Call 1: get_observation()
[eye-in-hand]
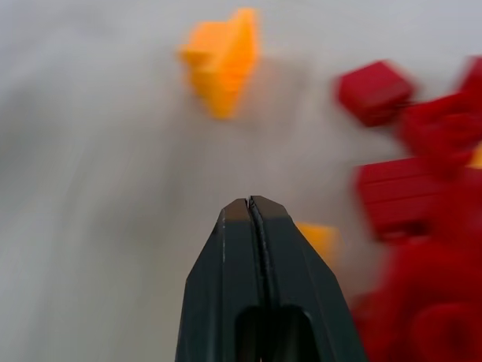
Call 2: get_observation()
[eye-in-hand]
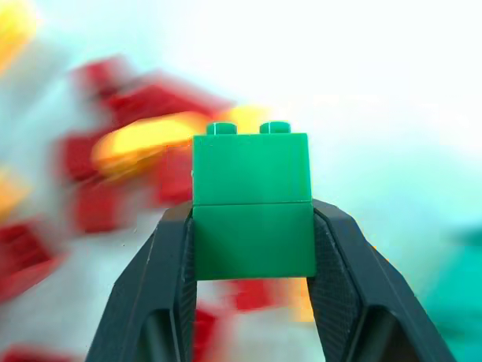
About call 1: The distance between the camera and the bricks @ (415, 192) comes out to 12.5 cm.
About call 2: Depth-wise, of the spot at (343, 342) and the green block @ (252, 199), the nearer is the spot at (343, 342).
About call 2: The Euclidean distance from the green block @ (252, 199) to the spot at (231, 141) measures 1.7 cm.
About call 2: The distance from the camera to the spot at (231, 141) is 8.6 cm.
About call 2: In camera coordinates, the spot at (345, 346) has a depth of 6.3 cm.
